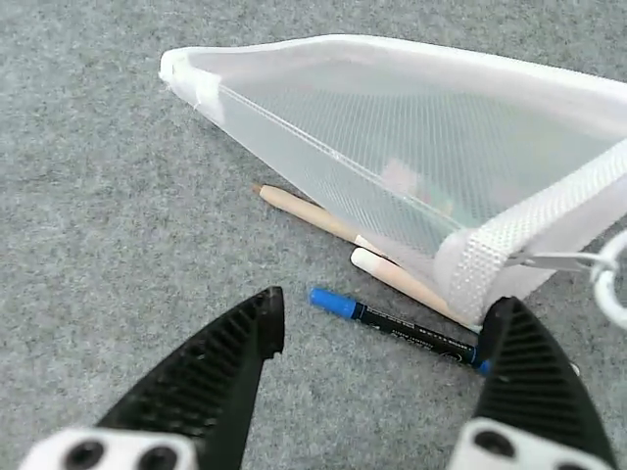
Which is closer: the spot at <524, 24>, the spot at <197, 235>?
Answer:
spot at <197, 235>
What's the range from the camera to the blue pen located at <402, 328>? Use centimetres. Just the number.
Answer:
24.9
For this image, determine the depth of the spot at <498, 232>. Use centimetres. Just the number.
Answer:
11.8
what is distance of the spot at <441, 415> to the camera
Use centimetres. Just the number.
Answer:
24.3
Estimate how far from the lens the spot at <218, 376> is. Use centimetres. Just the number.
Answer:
9.5
